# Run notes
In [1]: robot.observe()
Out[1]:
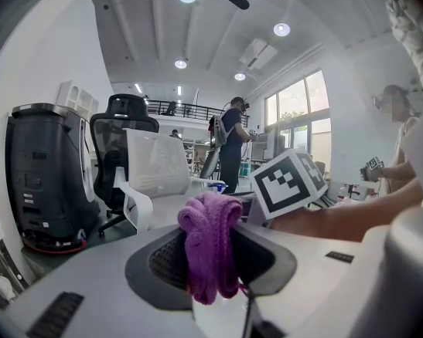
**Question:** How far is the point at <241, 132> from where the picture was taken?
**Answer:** 1.34 m.

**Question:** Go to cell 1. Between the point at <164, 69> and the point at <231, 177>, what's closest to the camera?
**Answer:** The point at <231, 177>, by the look of it.

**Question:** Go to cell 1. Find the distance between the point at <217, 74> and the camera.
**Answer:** Roughly 4.67 m from the viewpoint.

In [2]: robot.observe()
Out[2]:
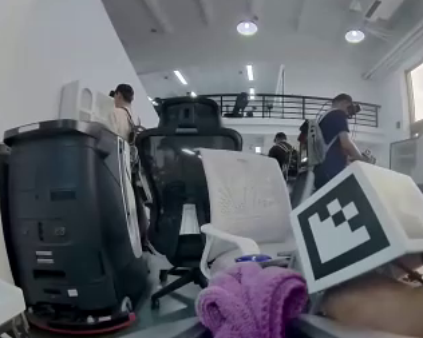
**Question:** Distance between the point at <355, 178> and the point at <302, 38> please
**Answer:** Approximately 6.29 m.

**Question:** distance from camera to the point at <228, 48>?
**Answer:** I'd say 5.45 m.

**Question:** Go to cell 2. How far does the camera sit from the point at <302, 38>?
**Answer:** It's 4.82 m away.

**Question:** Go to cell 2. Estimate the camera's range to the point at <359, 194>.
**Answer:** It's about 0.10 m away.

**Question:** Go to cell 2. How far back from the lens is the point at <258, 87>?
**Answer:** It's roughly 6.68 m from the lens.

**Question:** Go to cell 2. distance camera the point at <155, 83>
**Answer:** 6.41 m, roughly.

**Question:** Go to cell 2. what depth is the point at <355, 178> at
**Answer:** Depth: 0.11 m.

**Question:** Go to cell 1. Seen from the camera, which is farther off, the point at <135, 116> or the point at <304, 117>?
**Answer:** The point at <304, 117> is deeper.

